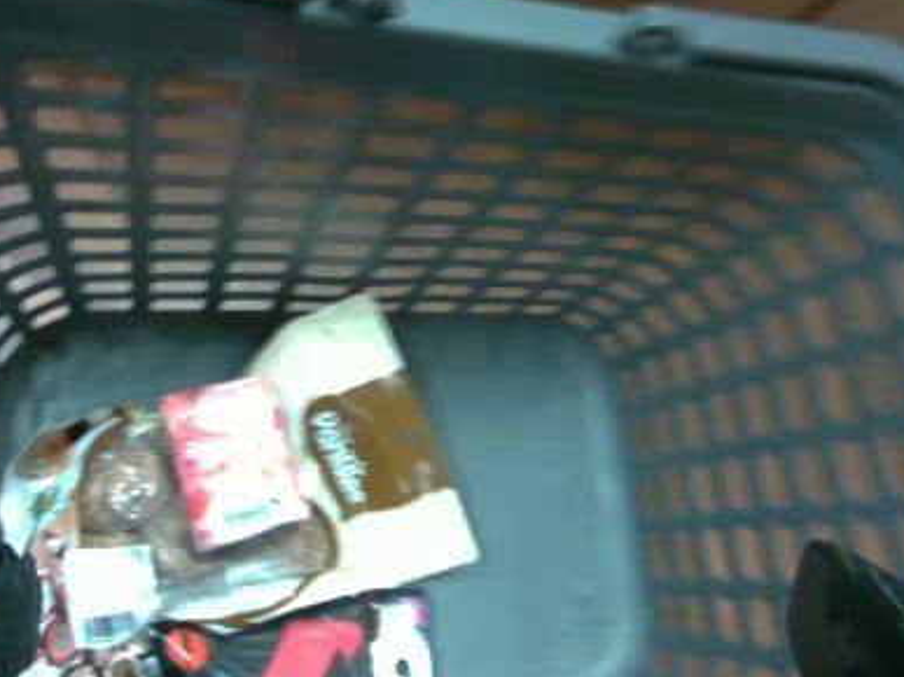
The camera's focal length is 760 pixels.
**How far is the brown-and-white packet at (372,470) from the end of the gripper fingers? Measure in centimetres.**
It's 30.5 cm.

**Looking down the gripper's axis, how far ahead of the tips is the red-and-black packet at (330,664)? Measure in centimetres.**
The red-and-black packet at (330,664) is 18.6 cm ahead.

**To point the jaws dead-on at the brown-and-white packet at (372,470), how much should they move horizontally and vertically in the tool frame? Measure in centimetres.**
It's 2.0 cm left and 17.4 cm down.

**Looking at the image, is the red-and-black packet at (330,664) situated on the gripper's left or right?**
I'm going with left.

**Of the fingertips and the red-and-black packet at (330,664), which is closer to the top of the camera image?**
The fingertips are nearer the top of the camera image than the red-and-black packet at (330,664).

